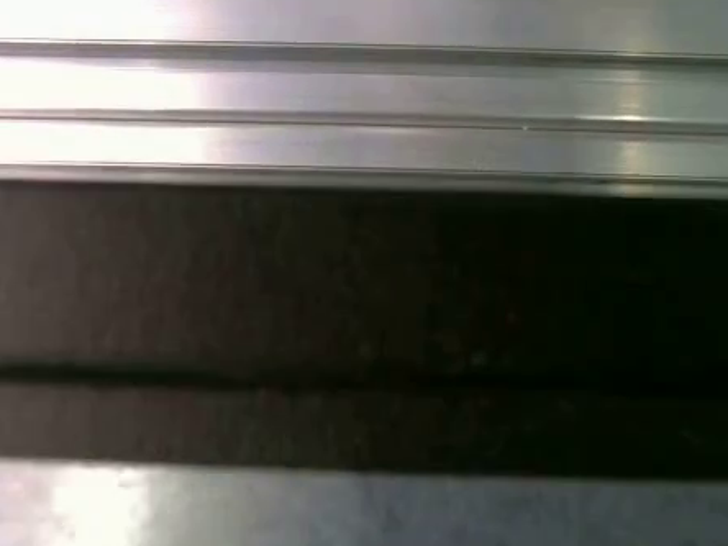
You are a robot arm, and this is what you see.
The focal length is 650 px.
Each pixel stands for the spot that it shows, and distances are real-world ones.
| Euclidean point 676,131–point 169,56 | 7 in |
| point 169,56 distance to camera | 8 in |
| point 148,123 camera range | 8 in |
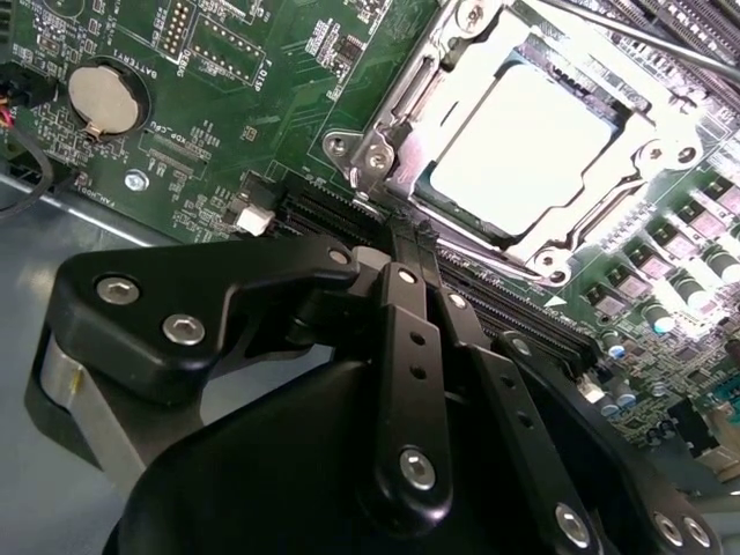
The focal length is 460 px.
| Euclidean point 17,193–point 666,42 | 8 in |
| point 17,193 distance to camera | 6 in |
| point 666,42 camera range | 5 in |
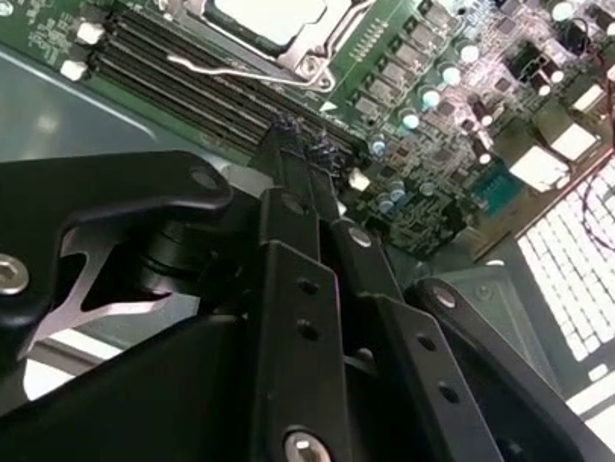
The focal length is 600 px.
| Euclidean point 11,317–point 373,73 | 10 in |
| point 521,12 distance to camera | 11 in |
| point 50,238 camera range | 3 in |
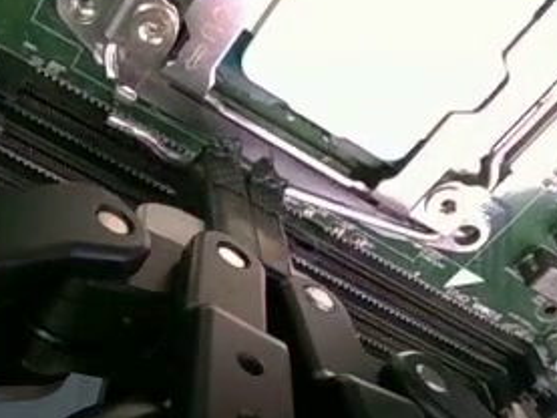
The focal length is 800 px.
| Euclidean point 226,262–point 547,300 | 4 in |
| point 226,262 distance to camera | 5 in |
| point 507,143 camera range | 6 in |
